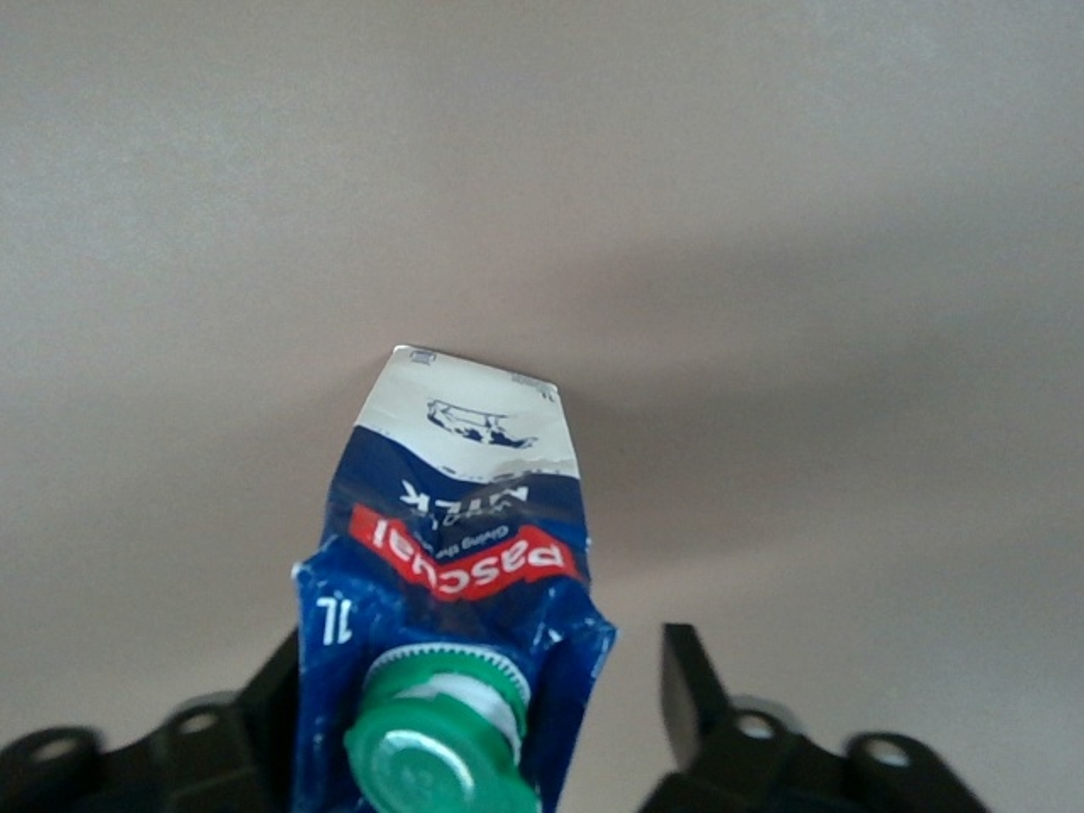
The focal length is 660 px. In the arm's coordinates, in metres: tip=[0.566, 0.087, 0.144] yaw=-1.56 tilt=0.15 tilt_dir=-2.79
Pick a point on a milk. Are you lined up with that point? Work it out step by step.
Milk: pixel (449, 542)
Where the gripper would land: (502, 454)
Offset right in the image ≈ -0.012 m
Offset up in the image ≈ 0.029 m (as if seen from straight overhead; perspective puts the point's pixel below the landing spot)
Image right, in the arm's axes = (cos(yaw), sin(yaw)) = (cos(-1.56), sin(-1.56)) = (0.011, -1.000)
Image up, in the arm's axes = (-sin(yaw), cos(yaw)) = (1.000, 0.011)
Move = offset right × image right + offset up × image up = -0.012 × (0.011, -1.000) + 0.029 × (1.000, 0.011) = (0.029, 0.012) m
Goal = tip + move = (0.566, 0.087) + (0.029, 0.012) = (0.595, 0.099) m
Distance to move = √(0.029² + 0.012²) = 0.031 m
Lined up (within 0.02 m)? 0.031 ≥ 0.02, so no
